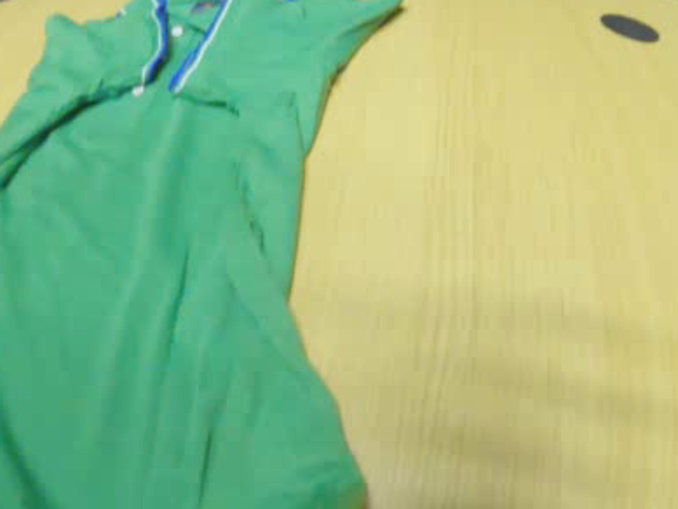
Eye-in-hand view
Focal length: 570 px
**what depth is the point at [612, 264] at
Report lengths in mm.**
251 mm

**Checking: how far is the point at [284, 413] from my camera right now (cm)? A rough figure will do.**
21 cm

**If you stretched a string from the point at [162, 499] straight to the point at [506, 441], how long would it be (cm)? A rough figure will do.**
14 cm

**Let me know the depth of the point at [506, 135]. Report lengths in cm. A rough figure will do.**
32 cm

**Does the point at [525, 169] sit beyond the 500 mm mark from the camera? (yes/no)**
no

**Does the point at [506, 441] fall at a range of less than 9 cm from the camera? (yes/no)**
no

